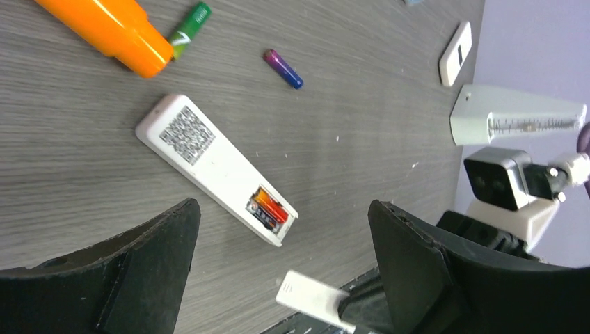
Measured against the claw, the orange cylinder lies left.
Looking down the gripper's axis, the fingertips are behind the purple battery by 14.0cm.
Measured against the claw, the purple battery lies left.
